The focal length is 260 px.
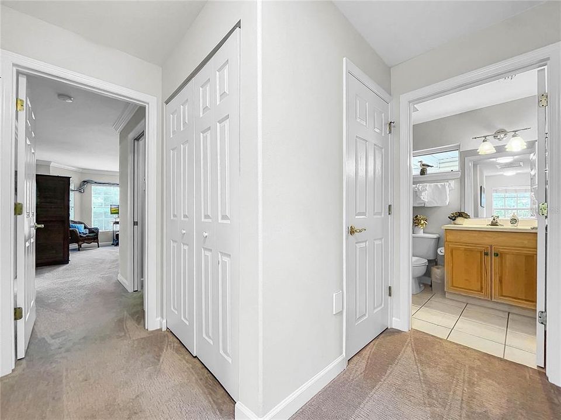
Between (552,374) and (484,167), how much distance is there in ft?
8.03

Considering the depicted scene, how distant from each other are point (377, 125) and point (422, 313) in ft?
6.35

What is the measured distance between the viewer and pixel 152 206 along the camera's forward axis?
88.2 inches

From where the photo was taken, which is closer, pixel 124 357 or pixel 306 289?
pixel 306 289

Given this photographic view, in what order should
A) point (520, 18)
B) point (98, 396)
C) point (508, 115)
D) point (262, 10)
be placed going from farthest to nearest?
1. point (508, 115)
2. point (520, 18)
3. point (98, 396)
4. point (262, 10)

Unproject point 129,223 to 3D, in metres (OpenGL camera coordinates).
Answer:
(-1.97, -0.17, -3.35)

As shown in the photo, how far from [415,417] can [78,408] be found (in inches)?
68.5

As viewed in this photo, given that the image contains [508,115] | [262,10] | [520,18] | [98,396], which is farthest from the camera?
[508,115]

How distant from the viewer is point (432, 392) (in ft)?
4.83

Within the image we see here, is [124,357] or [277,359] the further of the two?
[124,357]

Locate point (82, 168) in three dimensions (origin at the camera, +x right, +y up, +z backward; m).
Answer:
(-6.06, 1.28, -7.88)

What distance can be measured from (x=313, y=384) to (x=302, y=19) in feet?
6.64

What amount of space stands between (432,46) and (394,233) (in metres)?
1.54

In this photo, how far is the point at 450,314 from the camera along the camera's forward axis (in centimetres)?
260

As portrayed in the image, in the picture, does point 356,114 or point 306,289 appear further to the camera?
point 356,114

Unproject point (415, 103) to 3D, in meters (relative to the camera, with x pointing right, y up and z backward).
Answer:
(1.17, 0.92, -2.23)

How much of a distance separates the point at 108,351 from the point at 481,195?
4.20 m

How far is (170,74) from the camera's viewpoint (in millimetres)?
2111

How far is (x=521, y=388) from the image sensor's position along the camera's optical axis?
1501 mm

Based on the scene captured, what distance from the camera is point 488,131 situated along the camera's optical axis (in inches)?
125

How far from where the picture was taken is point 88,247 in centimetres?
745

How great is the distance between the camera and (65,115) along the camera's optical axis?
140 inches

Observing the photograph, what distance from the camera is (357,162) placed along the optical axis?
1845 mm
